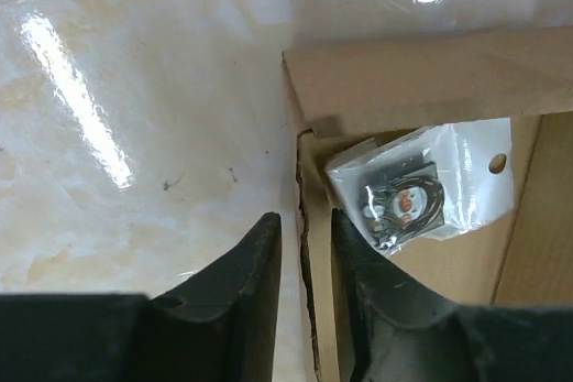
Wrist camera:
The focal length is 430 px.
If a conveyor moved the small plastic packet at pixel (439,183) sideways until it reached the gripper, would it carry the small plastic packet at pixel (439,183) left or right in the camera image?
Answer:
Left.
To grab the small plastic packet at pixel (439,183), should the gripper head right or left in the camera's view?
Answer:
Right.
